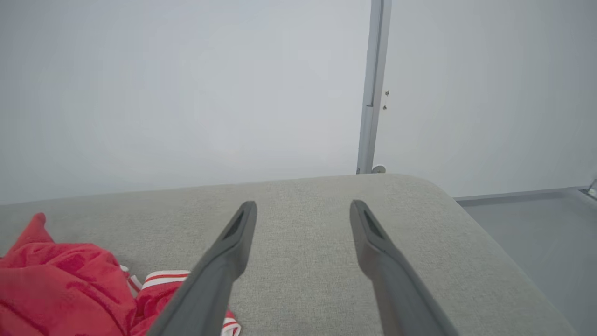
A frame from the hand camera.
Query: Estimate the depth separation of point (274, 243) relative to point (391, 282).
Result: 25.7 cm
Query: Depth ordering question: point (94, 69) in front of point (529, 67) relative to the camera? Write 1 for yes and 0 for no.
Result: 1
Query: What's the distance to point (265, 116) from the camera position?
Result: 57.1 cm
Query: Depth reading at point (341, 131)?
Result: 60.8 cm
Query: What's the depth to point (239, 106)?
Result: 55.3 cm
